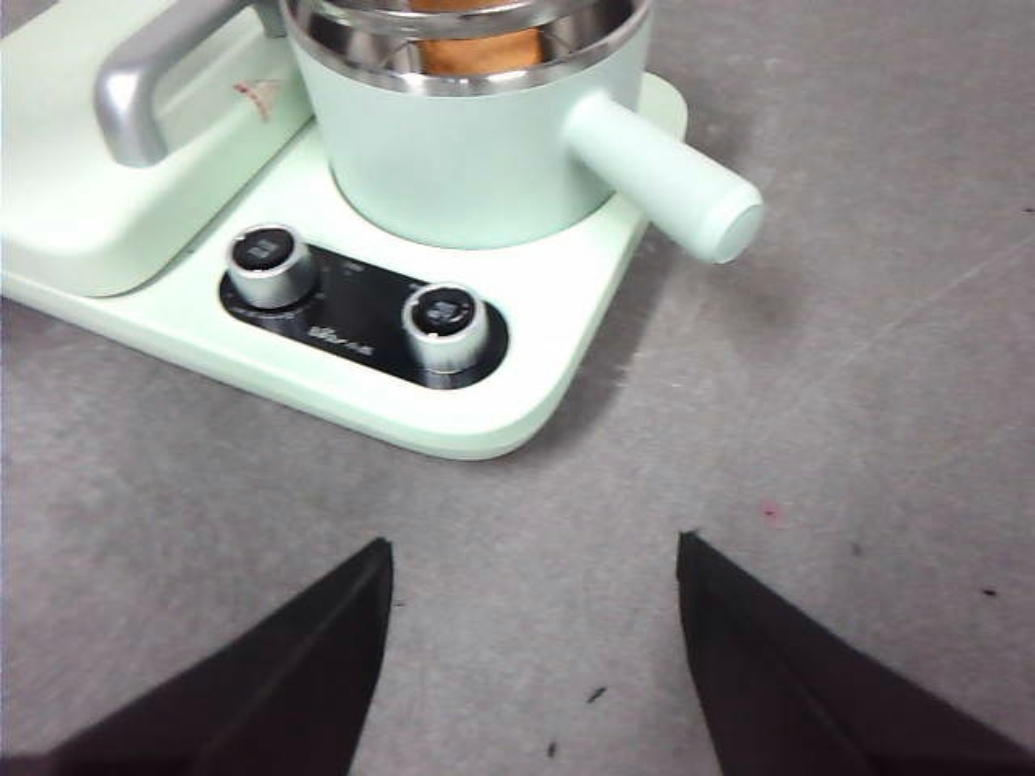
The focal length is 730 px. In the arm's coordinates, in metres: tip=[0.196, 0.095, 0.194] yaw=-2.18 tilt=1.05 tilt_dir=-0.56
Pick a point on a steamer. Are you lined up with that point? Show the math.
Steamer: pixel (471, 154)
Where the gripper would land if it went straight down: below the image
Error right in the image ≈ -0.031 m
Error up in the image ≈ 0.199 m
Image right, in the arm's axes = (cos(yaw), sin(yaw)) = (cos(-2.18), sin(-2.18)) = (-0.572, -0.820)
Image up, in the arm's axes = (-sin(yaw), cos(yaw)) = (0.820, -0.572)
Move = error right × image right + error up × image up = -0.031 × (-0.572, -0.820) + 0.199 × (0.820, -0.572) = (0.181, -0.088) m
New position = tip + move = (0.196, 0.095) + (0.181, -0.088) = (0.377, 0.007) m
Length of the move = √(0.181² + (-0.088)²) = 0.201 m
Lined up (within 0.02 m)? 0.201 ≥ 0.02, so no
